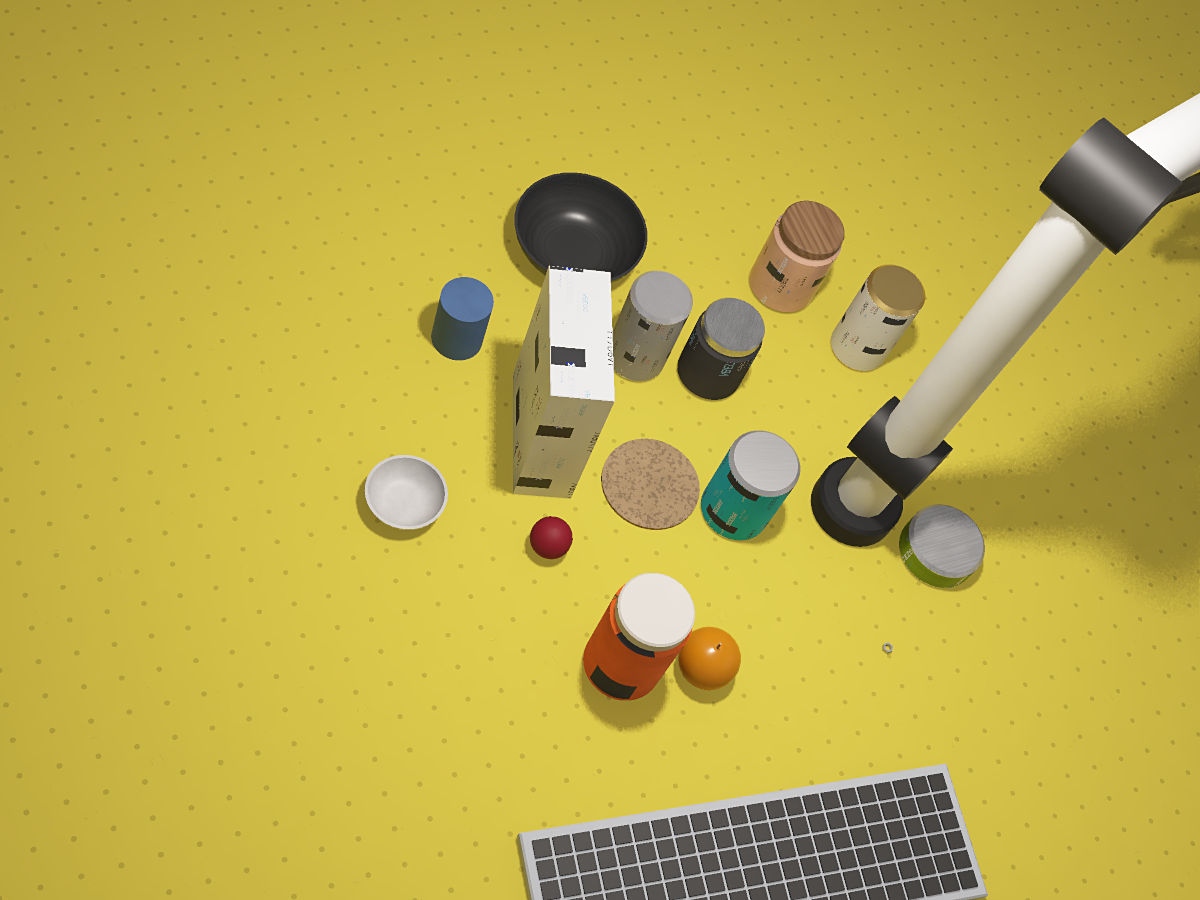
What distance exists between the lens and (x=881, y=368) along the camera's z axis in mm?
1778

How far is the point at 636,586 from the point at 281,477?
38.3cm

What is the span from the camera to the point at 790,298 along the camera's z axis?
1755 mm

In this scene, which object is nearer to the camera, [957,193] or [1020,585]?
[1020,585]

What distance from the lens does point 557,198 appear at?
1.764 meters

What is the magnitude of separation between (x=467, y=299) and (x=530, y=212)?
18.3 centimetres

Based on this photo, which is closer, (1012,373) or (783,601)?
(783,601)

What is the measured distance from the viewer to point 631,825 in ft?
4.747

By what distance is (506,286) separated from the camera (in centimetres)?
171.9

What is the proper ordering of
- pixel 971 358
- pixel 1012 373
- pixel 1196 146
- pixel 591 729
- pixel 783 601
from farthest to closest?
pixel 1012 373 → pixel 783 601 → pixel 591 729 → pixel 971 358 → pixel 1196 146

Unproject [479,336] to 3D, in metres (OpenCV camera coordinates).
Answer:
(-0.125, -0.118, 1.633)

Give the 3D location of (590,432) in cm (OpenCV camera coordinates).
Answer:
(-0.9, -1.7, 149.0)

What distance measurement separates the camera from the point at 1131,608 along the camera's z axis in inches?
66.83

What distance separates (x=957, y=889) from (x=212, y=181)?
105.4 cm

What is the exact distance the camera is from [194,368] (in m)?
1.588

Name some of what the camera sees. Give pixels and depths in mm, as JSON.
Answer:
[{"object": "can", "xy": [941, 546], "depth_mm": 1640}]

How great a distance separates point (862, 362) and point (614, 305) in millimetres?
283

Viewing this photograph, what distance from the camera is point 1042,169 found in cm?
198.3
